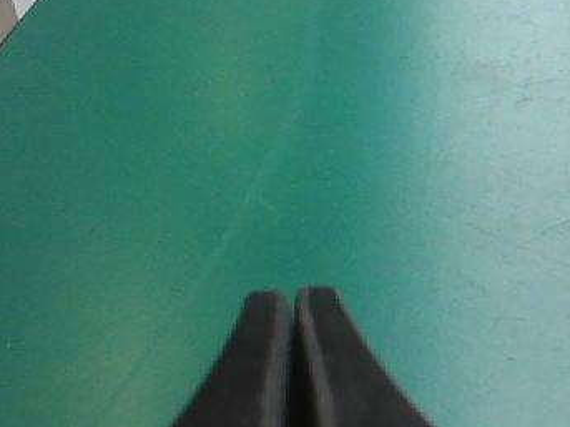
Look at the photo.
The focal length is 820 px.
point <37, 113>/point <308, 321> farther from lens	point <37, 113>
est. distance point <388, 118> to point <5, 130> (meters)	0.204
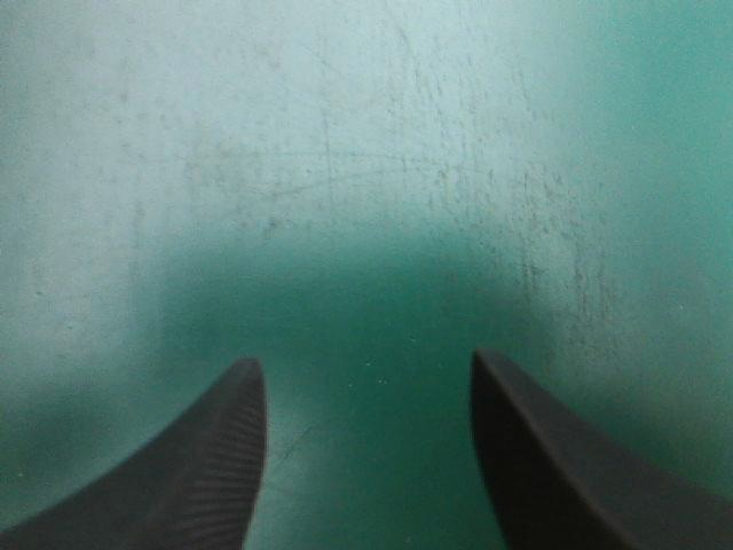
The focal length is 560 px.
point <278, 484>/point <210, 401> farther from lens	point <278, 484>
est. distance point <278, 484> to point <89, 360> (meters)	0.092
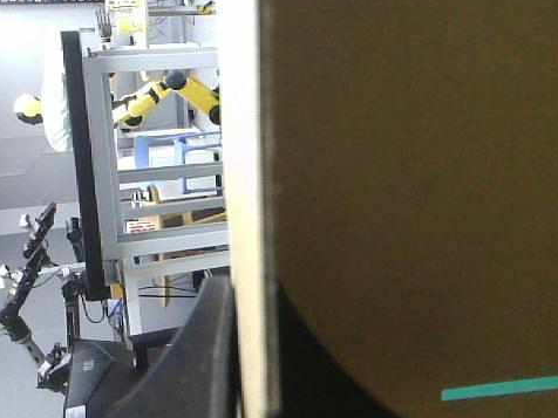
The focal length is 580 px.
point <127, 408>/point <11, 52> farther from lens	point <11, 52>
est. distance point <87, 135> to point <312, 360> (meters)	1.005
